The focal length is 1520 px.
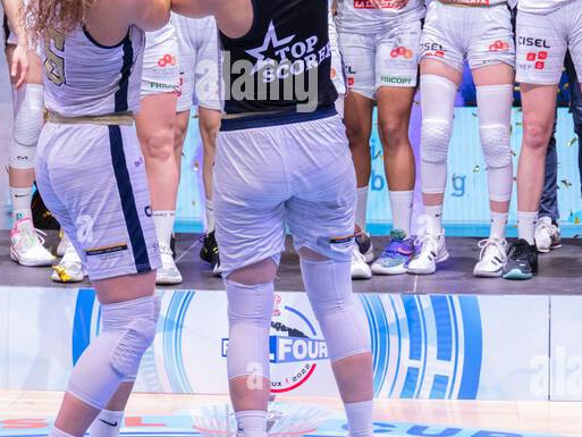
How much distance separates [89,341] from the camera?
18.9 ft

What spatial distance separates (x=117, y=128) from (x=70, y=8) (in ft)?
1.17

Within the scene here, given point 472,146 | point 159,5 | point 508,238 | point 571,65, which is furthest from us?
point 472,146

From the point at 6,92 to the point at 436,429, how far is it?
391 cm

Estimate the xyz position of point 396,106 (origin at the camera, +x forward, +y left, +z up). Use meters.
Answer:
(6.15, -0.43, 0.45)

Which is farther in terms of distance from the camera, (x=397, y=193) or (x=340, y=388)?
(x=397, y=193)

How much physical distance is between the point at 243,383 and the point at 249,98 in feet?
2.57

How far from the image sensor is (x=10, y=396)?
5694mm

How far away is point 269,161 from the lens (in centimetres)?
412

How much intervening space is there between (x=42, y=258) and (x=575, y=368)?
85.6 inches

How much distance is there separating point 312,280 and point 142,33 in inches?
33.2

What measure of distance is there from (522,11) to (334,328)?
2180 millimetres

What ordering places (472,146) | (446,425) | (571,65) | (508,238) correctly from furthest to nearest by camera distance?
(472,146) → (571,65) → (508,238) → (446,425)

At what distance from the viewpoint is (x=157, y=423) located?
209 inches

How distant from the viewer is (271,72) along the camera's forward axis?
4.11 meters

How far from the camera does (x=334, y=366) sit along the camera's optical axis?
4314 millimetres

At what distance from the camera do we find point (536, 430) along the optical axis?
5204 mm

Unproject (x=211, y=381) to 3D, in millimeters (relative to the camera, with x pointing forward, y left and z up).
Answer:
(5752, 299, -612)

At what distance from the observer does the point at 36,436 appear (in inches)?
201

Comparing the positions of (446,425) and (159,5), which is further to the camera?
(446,425)

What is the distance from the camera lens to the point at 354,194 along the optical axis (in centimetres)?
410

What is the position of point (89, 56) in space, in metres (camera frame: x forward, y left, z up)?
(4.06, 0.54, 0.43)

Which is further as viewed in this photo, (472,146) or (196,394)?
(472,146)
